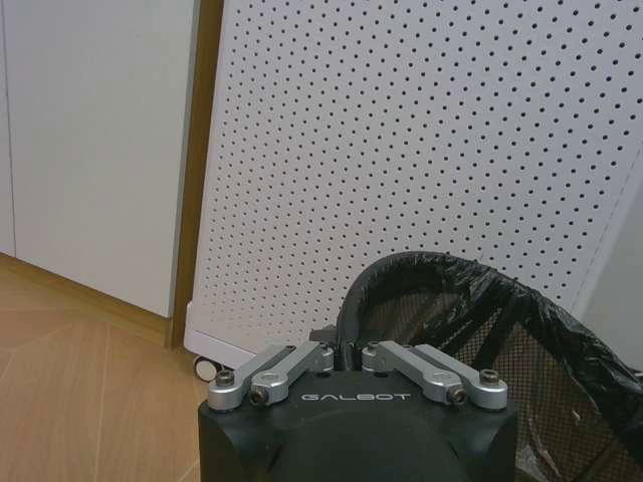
1. camera distance: the point at (243,124) less than the point at (166,315)?
yes
2. What's the range from the camera to the point at (445,104)? Tell me briefly.
47.5cm from the camera.
3. Can you tell if the point at (71,104) is more than 40cm away from the camera?
yes
4. Need depth of the point at (19,253) from the camera. Tell me briefly.
Roughly 82.5cm from the viewpoint.
5. Is the point at (216,29) at less than 80cm from the camera?
yes
